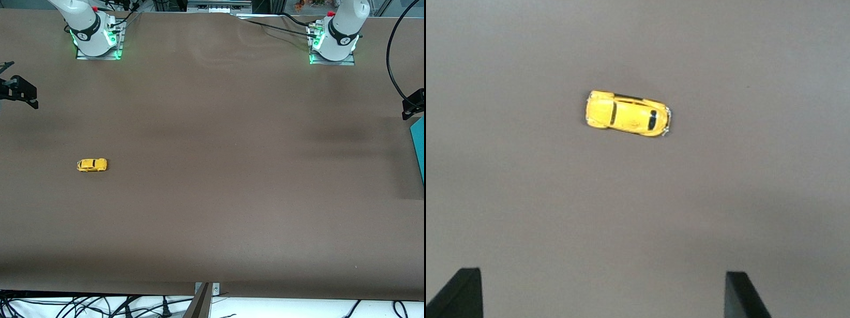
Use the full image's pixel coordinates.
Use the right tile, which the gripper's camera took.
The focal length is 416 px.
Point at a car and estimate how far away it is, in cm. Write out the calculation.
Pixel: (626, 114)
Edges: (585, 107), (671, 121)
Apparent span = sqrt((671 - 585)**2 + (121 - 107)**2) = 87 px
Real span ~ 11.1 cm
Depth = focal length * real span / apparent span = 416 * 11.1 / 87 = 53.1 cm
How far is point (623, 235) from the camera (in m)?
0.581
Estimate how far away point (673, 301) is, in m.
0.593
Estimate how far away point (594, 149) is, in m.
0.564
